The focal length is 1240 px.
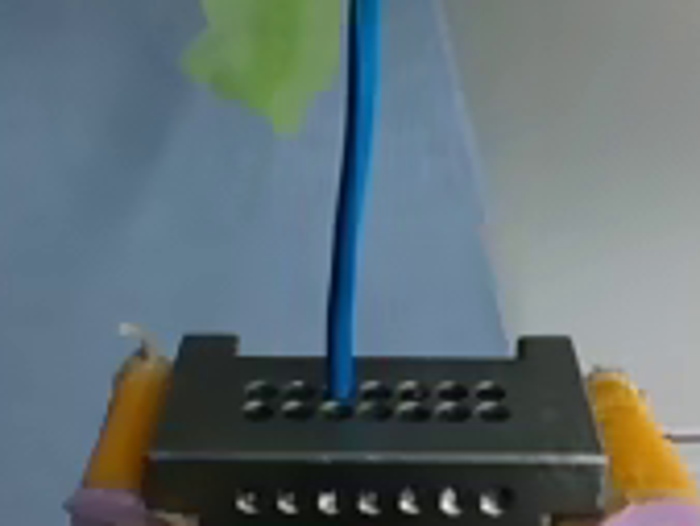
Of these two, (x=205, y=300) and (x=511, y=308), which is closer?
(x=205, y=300)

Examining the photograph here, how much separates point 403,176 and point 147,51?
155 mm

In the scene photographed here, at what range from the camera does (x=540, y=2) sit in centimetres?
64.7

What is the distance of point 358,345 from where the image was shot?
2.479ft

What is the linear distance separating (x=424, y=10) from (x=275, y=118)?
0.654 ft

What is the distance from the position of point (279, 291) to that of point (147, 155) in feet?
0.374

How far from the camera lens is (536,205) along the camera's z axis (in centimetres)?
76.4

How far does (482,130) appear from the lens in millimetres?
727

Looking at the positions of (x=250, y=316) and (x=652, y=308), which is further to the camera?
(x=652, y=308)

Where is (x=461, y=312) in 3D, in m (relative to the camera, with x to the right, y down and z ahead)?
(0.066, 0.029, 0.738)

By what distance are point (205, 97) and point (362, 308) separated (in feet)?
0.524

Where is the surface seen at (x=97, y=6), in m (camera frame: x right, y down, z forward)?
(-0.131, -0.133, 0.642)

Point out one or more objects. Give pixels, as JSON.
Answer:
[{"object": "blue cable", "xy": [366, 47]}, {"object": "black connector", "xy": [370, 424]}]

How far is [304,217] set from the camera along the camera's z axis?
709mm

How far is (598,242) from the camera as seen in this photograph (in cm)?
77.4

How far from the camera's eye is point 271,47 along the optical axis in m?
0.493

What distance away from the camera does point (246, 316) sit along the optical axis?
0.743 meters
